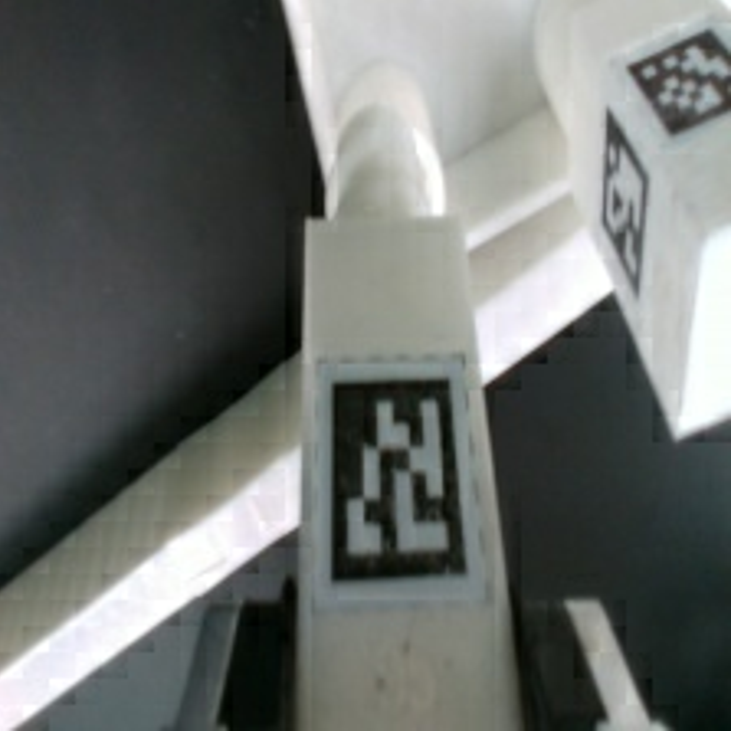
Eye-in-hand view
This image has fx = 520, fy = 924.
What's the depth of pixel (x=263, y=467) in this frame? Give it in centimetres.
19.9 cm.
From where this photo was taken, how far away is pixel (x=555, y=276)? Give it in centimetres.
17.5 cm.
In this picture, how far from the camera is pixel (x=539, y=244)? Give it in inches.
6.9 in.
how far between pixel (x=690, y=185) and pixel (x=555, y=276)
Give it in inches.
2.9 in.
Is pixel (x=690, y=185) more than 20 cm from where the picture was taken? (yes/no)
No.
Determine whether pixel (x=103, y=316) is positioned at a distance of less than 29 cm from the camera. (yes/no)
Yes.
